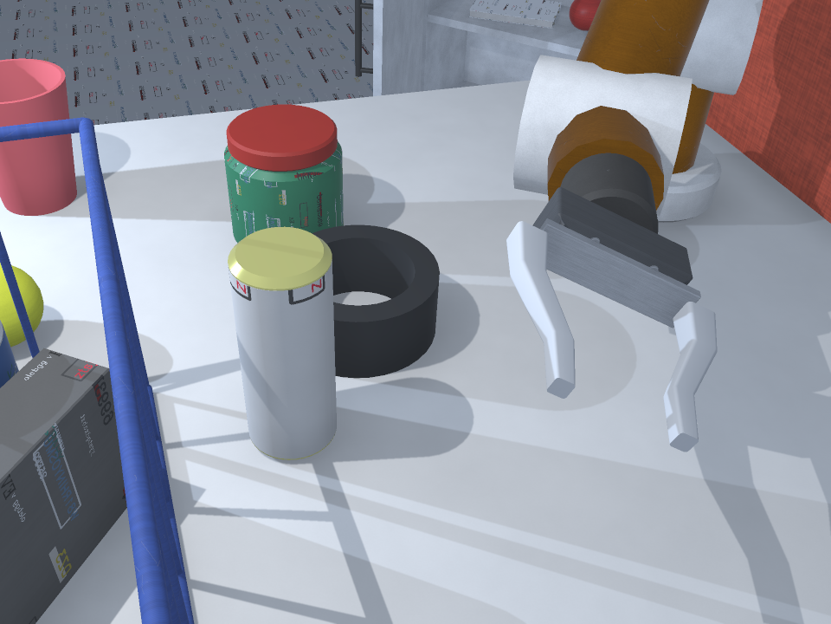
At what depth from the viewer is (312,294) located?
42.0 cm

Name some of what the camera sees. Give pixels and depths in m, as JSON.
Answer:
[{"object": "jar", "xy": [284, 170], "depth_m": 0.594}]

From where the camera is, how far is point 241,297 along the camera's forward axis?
1.382ft

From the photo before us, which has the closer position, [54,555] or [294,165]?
[54,555]

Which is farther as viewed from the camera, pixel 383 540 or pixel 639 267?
pixel 383 540

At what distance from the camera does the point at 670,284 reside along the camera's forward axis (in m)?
0.418

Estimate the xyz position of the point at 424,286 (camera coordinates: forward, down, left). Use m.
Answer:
(0.551, -0.017, -0.006)

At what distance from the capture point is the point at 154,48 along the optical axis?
2.638 meters

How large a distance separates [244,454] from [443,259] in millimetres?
239

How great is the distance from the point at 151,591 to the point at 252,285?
0.215 metres

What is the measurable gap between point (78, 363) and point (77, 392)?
0.81 inches

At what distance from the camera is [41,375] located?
1.337 ft

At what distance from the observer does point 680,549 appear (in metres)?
0.457

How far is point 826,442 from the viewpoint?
52.3cm

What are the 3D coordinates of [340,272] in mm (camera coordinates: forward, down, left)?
(607, -29, 54)

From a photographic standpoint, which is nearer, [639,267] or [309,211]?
[639,267]

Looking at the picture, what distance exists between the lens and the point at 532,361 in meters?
0.570

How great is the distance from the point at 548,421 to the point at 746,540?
131mm
